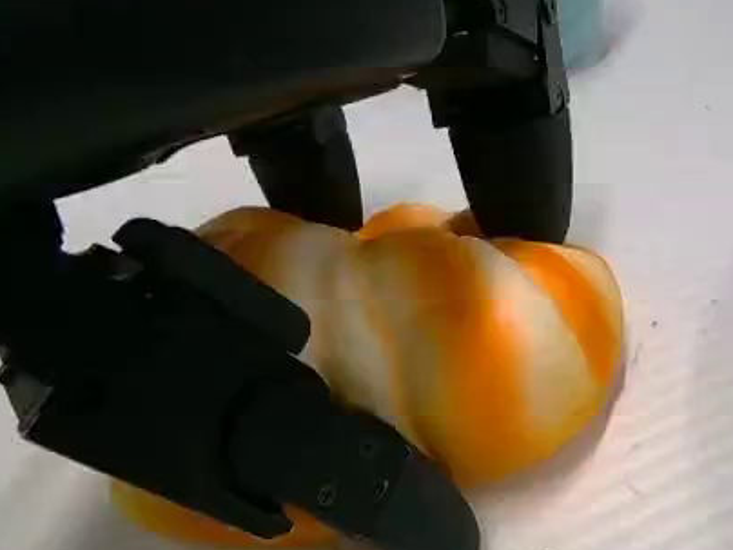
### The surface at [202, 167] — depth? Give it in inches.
About 10 in.

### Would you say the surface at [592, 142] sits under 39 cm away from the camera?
Yes.

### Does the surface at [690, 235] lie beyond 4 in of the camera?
Yes.

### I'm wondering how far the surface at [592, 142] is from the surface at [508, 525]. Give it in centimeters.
About 12 cm.

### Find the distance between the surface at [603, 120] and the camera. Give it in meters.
About 0.21 m.

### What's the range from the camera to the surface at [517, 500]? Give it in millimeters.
About 133 mm.

